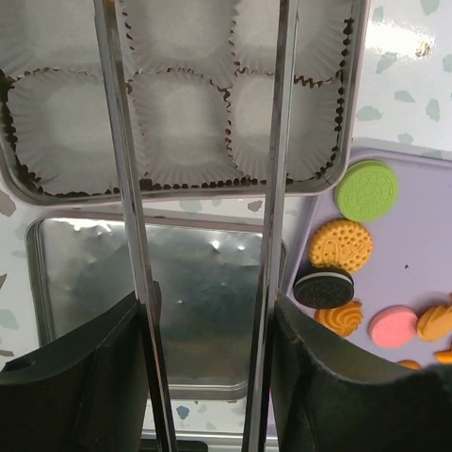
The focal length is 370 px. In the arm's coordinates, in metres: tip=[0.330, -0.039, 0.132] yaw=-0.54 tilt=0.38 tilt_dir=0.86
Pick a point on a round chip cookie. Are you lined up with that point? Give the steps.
Round chip cookie: at (342, 244)
Spot straight below the gripper: (204, 186)
Gap right in the image ≈ 0.099 m
Gap up in the image ≈ -0.043 m
Image right, in the arm's axes = (cos(yaw), sin(yaw)) = (cos(-0.54), sin(-0.54)) = (0.858, -0.514)
Image up, in the arm's axes = (-sin(yaw), cos(yaw)) = (0.514, 0.858)
Move = gap right × image right + gap up × image up = 0.099 × (0.858, -0.514) + (-0.043) × (0.514, 0.858) = (0.063, -0.088) m
Goal = tip + move = (0.330, -0.039) + (0.063, -0.088) = (0.393, -0.127) m
Length of the move = √(0.063² + (-0.088)²) = 0.108 m
Lined up (within 0.02 m)? 0.108 ≥ 0.02, so no
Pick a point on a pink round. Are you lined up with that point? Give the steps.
Pink round: at (392, 327)
Spot straight below the gripper: (204, 186)
Gap right in the image ≈ 0.161 m
Gap up in the image ≈ -0.132 m
Image right, in the arm's axes = (cos(yaw), sin(yaw)) = (cos(-0.54), sin(-0.54)) = (0.858, -0.514)
Image up, in the arm's axes = (-sin(yaw), cos(yaw)) = (0.514, 0.858)
Move = gap right × image right + gap up × image up = 0.161 × (0.858, -0.514) + (-0.132) × (0.514, 0.858) = (0.070, -0.196) m
Goal = tip + move = (0.330, -0.039) + (0.070, -0.196) = (0.400, -0.235) m
Length of the move = √(0.070² + (-0.196)²) = 0.208 m
Lined up (within 0.02 m)? 0.208 ≥ 0.02, so no
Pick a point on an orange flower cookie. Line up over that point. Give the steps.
Orange flower cookie: at (342, 319)
Spot straight below the gripper: (204, 186)
Gap right in the image ≈ 0.111 m
Gap up in the image ≈ -0.115 m
Image right, in the arm's axes = (cos(yaw), sin(yaw)) = (cos(-0.54), sin(-0.54)) = (0.858, -0.514)
Image up, in the arm's axes = (-sin(yaw), cos(yaw)) = (0.514, 0.858)
Move = gap right × image right + gap up × image up = 0.111 × (0.858, -0.514) + (-0.115) × (0.514, 0.858) = (0.036, -0.156) m
Goal = tip + move = (0.330, -0.039) + (0.036, -0.156) = (0.366, -0.195) m
Length of the move = √(0.036² + (-0.156)²) = 0.160 m
Lined up to begin with (within 0.02 m)? 0.160 ≥ 0.02, so no
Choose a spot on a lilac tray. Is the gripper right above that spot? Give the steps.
Lilac tray: at (441, 244)
Spot straight below the gripper: (204, 186)
Gap right in the image ≈ 0.187 m
Gap up in the image ≈ -0.053 m
Image right, in the arm's axes = (cos(yaw), sin(yaw)) = (cos(-0.54), sin(-0.54)) = (0.858, -0.514)
Image up, in the arm's axes = (-sin(yaw), cos(yaw)) = (0.514, 0.858)
Move = gap right × image right + gap up × image up = 0.187 × (0.858, -0.514) + (-0.053) × (0.514, 0.858) = (0.133, -0.142) m
Goal = tip + move = (0.330, -0.039) + (0.133, -0.142) = (0.463, -0.181) m
Length of the move = √(0.133² + (-0.142)²) = 0.195 m
Lined up (within 0.02 m)? 0.195 ≥ 0.02, so no
